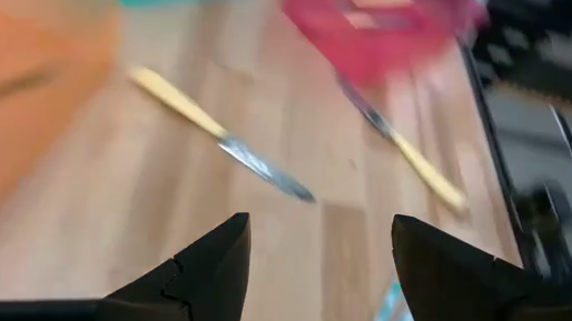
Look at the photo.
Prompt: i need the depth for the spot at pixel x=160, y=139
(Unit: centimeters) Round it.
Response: I'd say 33 cm.

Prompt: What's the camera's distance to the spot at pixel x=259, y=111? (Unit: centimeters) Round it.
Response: Roughly 38 cm from the viewpoint.

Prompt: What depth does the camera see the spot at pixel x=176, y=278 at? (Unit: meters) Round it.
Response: 0.07 m, roughly.

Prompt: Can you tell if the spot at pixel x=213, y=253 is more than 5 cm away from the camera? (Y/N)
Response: Y.

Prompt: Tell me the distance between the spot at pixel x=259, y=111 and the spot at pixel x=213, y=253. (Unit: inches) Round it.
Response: Approximately 12 in.

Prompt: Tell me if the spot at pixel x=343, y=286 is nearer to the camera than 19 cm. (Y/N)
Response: N.

